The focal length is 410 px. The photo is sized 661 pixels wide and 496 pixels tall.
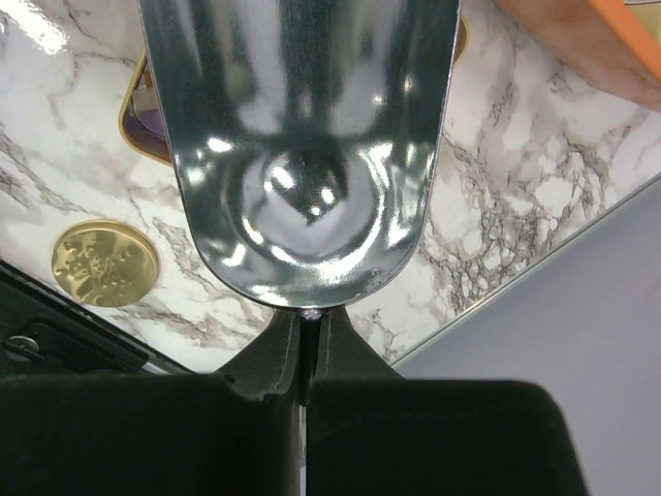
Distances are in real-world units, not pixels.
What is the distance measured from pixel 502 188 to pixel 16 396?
44.5 centimetres

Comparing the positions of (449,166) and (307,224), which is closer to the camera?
(307,224)

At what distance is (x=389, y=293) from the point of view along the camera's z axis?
1.513ft

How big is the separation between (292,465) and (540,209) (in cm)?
45.8

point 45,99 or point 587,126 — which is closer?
point 45,99

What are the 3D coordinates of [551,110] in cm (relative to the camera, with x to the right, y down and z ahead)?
(20.9, -13.5, 38.6)

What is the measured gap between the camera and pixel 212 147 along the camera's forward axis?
0.093 meters

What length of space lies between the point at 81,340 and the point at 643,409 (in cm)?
55.3

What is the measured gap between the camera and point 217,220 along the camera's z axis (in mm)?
98

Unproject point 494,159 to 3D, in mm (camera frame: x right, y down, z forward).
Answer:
(160, -90, 401)

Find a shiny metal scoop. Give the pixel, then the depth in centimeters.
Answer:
[300,134], 9.5 centimeters

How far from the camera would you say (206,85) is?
8.8 centimetres

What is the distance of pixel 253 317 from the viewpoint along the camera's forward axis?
0.431 metres

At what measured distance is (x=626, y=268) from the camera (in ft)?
1.572

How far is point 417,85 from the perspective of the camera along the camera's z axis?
0.302ft

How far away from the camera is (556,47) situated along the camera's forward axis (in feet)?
1.010

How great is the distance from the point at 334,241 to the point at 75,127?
28.4cm

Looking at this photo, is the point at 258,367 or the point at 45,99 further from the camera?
the point at 45,99
